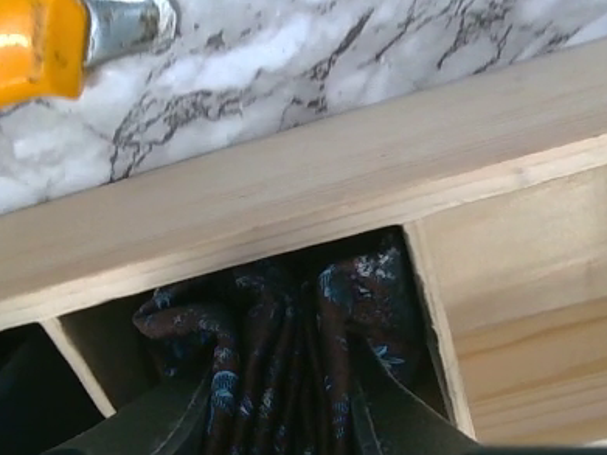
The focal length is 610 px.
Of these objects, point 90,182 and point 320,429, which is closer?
point 320,429

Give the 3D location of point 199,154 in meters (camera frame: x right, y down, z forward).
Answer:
(-0.027, -0.019, 0.162)

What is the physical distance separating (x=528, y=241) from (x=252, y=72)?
9.1cm

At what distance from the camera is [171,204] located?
5.25 inches

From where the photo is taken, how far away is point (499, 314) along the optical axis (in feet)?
0.609

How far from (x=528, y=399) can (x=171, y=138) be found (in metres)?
0.115

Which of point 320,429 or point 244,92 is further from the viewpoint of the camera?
point 244,92

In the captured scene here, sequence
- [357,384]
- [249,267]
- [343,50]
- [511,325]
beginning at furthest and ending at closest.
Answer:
[511,325] → [343,50] → [249,267] → [357,384]

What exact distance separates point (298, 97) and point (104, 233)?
0.194 ft

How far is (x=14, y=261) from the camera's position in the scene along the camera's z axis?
0.432ft

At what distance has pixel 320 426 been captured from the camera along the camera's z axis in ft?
0.355

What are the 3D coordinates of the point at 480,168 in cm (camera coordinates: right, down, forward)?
(3.0, -1.0, 10.4)

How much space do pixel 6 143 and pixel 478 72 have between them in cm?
12.2

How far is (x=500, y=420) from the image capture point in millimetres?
154

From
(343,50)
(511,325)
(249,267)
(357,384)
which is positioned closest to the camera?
(357,384)

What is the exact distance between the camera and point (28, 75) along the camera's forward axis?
13.6 cm

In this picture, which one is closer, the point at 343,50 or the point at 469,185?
the point at 469,185

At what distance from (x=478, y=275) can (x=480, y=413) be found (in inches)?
1.63

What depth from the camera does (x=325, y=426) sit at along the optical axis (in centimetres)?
10.6

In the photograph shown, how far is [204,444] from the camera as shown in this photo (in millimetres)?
90

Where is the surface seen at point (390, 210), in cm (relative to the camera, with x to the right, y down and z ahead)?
(1.5, -0.3, 10.7)

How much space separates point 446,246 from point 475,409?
4.6 cm

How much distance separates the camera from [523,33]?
0.149 meters
